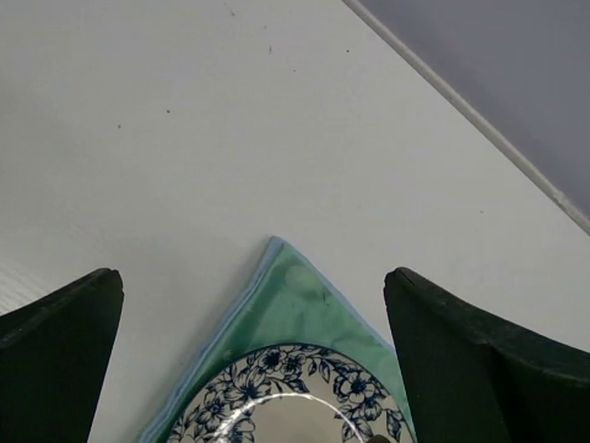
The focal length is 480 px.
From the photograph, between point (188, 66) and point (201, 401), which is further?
point (188, 66)

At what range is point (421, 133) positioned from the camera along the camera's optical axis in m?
0.542

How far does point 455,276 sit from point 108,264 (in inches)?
13.31

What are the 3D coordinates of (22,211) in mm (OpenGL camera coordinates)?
(-183, 7, -311)

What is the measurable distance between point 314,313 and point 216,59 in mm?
242

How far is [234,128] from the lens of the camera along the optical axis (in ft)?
1.373

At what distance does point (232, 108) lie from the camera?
42.4 centimetres

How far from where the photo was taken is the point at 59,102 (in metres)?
0.348

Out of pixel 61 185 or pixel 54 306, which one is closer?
pixel 54 306

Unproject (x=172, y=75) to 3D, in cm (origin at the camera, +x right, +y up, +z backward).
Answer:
(-10.5, 12.5, -40.4)

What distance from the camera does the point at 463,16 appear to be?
553mm

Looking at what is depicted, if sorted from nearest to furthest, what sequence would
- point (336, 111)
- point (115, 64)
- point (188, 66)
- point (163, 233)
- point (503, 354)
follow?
1. point (503, 354)
2. point (163, 233)
3. point (115, 64)
4. point (188, 66)
5. point (336, 111)

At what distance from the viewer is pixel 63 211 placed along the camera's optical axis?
32.4 cm

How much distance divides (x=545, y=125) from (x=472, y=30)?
0.154m

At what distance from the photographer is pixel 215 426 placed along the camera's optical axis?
1.056ft

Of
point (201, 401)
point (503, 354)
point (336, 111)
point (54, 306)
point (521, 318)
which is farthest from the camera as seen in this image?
point (521, 318)

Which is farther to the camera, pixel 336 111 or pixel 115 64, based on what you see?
pixel 336 111

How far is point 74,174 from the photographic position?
0.336 metres

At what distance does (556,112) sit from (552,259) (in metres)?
0.177

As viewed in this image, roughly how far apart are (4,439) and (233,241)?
0.990ft

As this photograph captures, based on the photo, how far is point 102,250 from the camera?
0.329 m

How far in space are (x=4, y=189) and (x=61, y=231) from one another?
4.6 cm

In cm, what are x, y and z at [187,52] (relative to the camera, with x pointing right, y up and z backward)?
(-9.6, 15.0, -42.0)
